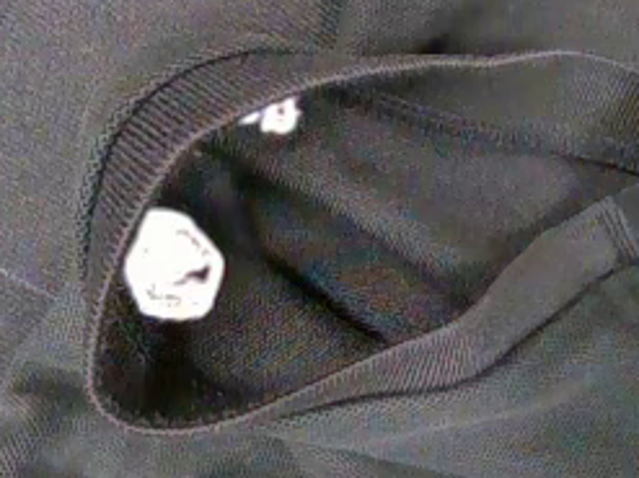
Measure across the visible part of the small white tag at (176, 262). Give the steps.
Real size ≈ 1.7 cm
Opposite edges: (151, 319), (195, 223)
Apparent size = √((195 − 151)² + (319 − 223)²) = 106 px
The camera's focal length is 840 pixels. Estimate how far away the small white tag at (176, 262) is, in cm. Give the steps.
Depth = focal length × real size / apparent size = 840 × 1.7 / 106 = 13.5 cm
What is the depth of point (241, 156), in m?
0.149
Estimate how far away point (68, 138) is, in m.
0.152
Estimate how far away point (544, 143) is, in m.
0.174
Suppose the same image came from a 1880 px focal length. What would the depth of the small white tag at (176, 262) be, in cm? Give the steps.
Depth = focal length × real size / apparent size = 1880 × 1.7 / 106 = 30.2 cm
